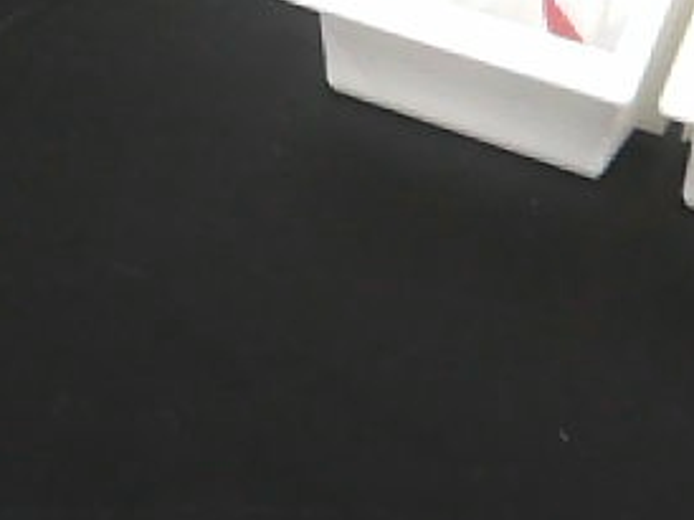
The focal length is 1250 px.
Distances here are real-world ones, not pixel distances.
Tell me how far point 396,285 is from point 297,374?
0.185ft

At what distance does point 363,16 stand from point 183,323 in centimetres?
13.9

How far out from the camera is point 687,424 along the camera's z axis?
0.398 metres

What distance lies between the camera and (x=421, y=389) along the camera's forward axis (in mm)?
409

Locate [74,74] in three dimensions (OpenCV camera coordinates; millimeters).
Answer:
(-117, -80, 547)

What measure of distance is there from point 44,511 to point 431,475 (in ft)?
0.380

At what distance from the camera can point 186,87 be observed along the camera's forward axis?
0.542 m

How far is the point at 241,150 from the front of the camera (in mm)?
508

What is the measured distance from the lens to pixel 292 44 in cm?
56.9

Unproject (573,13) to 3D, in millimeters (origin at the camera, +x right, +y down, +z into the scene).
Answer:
(99, -107, 544)

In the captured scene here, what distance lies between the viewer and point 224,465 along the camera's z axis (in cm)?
38.4

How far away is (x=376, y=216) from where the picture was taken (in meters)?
0.477

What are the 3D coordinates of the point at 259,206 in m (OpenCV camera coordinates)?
(-0.033, -0.020, 0.480)

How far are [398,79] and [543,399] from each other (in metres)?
0.166

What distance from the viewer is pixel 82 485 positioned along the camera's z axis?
0.378m

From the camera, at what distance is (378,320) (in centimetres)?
43.3

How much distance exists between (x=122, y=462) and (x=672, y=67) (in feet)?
0.814
